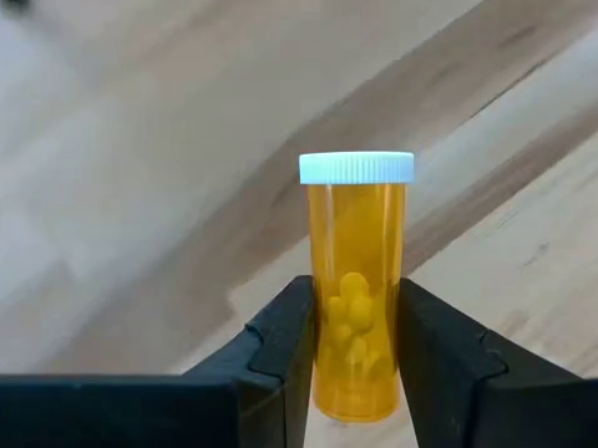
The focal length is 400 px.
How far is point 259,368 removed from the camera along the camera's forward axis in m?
0.06

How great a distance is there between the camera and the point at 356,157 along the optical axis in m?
0.09

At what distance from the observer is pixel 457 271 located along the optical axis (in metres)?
0.20

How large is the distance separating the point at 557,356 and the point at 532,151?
0.347 feet

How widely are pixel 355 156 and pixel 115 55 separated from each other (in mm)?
153

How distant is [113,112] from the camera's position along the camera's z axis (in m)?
0.19

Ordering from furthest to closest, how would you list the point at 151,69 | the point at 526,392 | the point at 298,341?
the point at 151,69 > the point at 298,341 > the point at 526,392

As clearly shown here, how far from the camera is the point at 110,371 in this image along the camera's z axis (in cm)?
19.0

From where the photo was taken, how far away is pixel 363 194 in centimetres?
8.6

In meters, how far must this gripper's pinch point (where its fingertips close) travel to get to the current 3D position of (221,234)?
0.10

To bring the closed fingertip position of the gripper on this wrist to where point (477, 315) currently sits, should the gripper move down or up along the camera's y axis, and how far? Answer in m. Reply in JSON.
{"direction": "down", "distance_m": 0.026}

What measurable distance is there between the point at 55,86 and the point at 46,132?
0.02 meters

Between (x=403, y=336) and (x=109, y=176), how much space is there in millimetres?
155

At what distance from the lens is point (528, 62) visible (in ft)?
0.64

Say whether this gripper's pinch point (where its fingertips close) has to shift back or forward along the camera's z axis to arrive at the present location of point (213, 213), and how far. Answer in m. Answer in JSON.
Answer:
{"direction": "forward", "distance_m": 0.082}

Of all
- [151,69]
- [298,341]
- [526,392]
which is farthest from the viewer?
[151,69]

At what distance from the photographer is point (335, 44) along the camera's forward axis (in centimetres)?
19.1

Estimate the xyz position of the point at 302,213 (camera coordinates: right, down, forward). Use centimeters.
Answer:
(0.2, -0.5, 19.2)

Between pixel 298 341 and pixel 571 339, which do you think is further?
pixel 571 339

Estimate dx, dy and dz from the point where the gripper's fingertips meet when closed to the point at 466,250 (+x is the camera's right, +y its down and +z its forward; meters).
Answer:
(0.066, -0.007, 0.086)

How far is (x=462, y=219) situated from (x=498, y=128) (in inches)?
1.92

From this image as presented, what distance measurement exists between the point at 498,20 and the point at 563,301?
0.15m

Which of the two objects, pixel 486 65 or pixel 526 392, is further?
pixel 486 65

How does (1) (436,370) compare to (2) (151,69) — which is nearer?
(1) (436,370)

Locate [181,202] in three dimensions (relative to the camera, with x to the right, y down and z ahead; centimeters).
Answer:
(-5.4, -1.0, 19.0)

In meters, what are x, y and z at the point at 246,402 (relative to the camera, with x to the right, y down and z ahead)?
(-0.005, 0.018, 0.040)

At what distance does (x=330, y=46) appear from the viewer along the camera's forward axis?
0.19m
